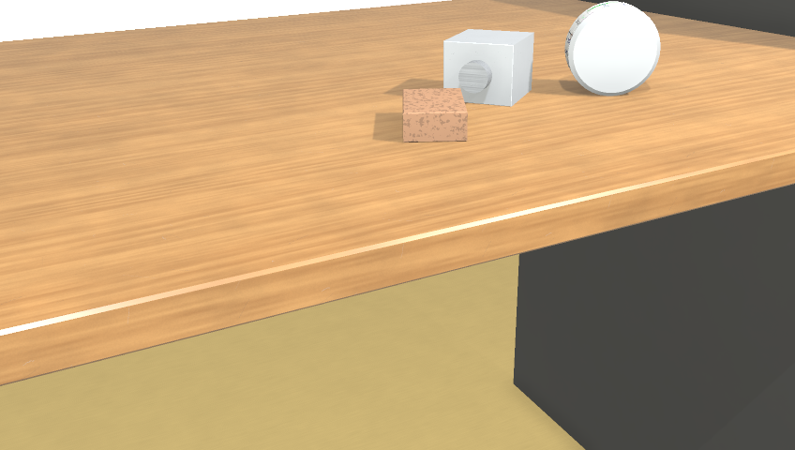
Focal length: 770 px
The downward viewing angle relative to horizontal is 24 deg.
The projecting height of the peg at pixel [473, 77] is 1.3 cm.
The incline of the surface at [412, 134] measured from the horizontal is 90 deg.
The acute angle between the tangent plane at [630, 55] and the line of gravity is 0 deg.
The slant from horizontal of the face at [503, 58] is 90 deg.
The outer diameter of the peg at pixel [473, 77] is 2.8 cm.
